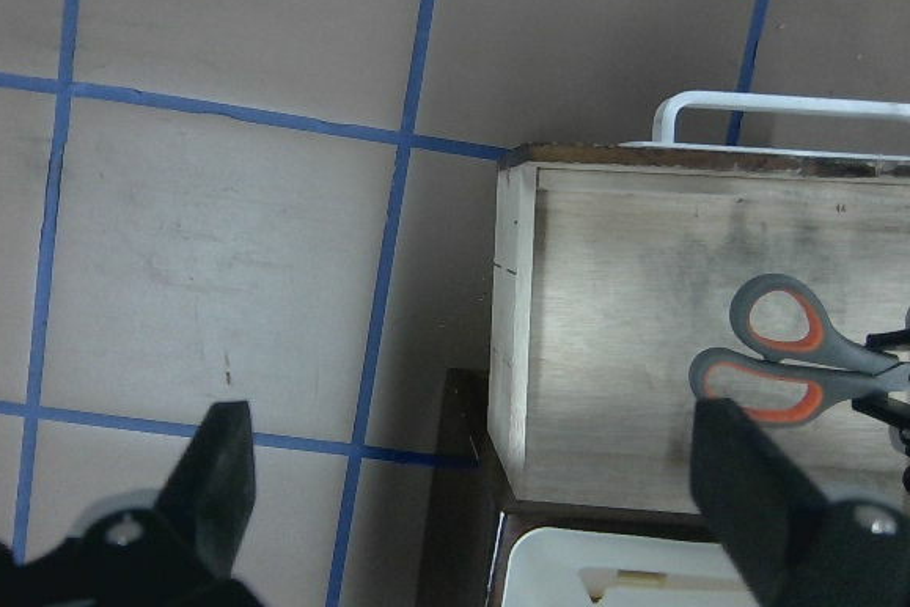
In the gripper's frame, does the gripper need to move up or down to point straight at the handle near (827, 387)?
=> The gripper should go down.
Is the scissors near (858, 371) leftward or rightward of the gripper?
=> Confirmed: right.
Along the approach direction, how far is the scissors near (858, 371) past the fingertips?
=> About 19.9 cm.
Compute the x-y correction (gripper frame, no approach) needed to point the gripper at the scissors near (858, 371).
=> Move 20.3 cm right and 7.5 cm down.
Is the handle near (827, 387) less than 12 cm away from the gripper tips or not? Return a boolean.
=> False
